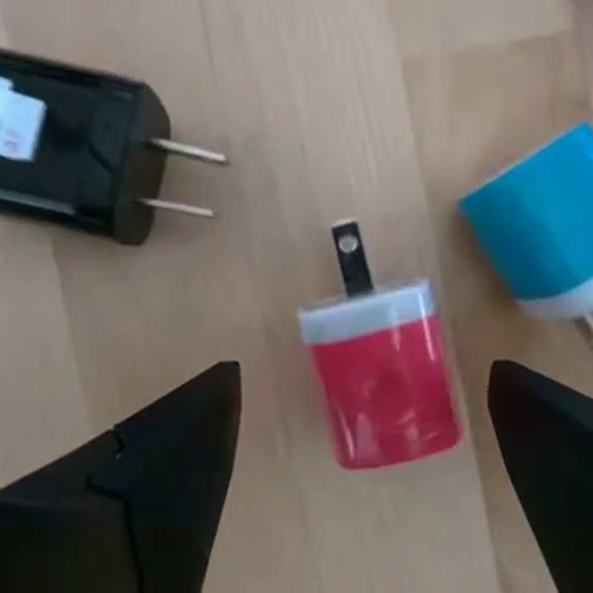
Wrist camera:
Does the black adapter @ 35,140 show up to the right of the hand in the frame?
No
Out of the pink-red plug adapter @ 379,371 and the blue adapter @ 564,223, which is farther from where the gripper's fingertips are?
The blue adapter
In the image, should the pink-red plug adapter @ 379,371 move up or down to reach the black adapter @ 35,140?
Up
